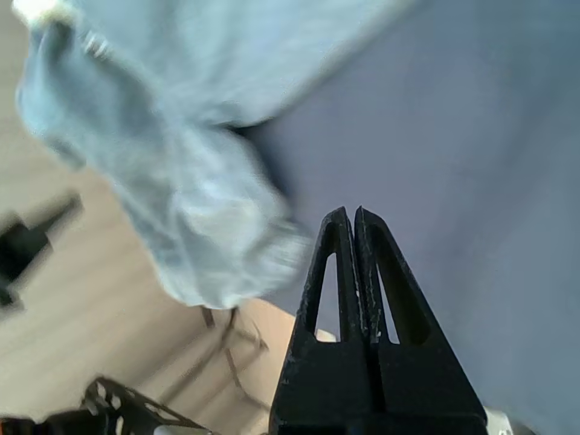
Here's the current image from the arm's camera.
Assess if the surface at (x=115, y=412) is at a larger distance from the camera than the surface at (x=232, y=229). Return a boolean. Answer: true
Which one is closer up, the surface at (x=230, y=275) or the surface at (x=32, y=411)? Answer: surface at (x=230, y=275)
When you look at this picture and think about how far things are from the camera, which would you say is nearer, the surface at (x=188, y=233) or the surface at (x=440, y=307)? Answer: surface at (x=440, y=307)
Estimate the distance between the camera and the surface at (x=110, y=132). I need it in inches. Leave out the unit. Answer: 14.8
